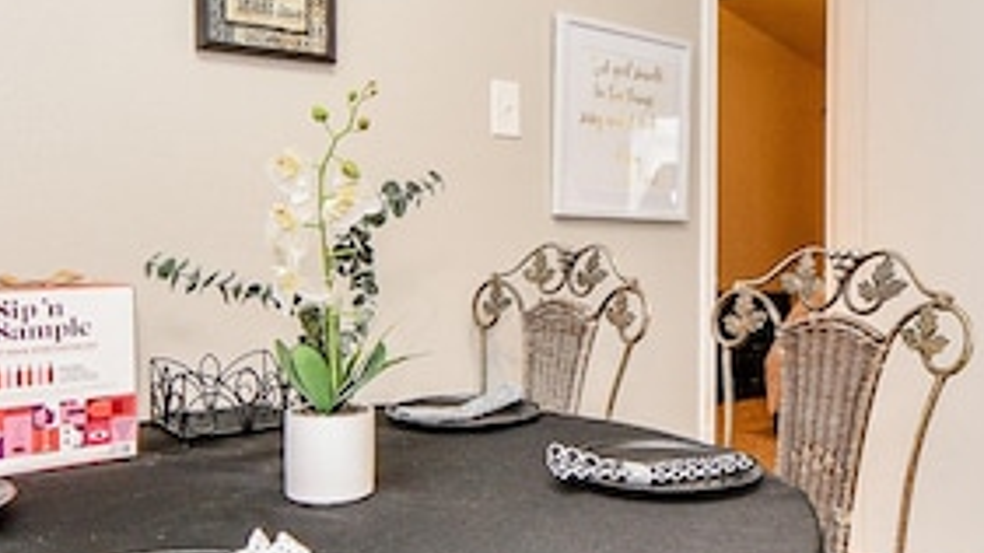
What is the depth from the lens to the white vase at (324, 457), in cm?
113.1
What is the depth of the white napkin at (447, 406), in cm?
161.7
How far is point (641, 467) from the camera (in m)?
1.175
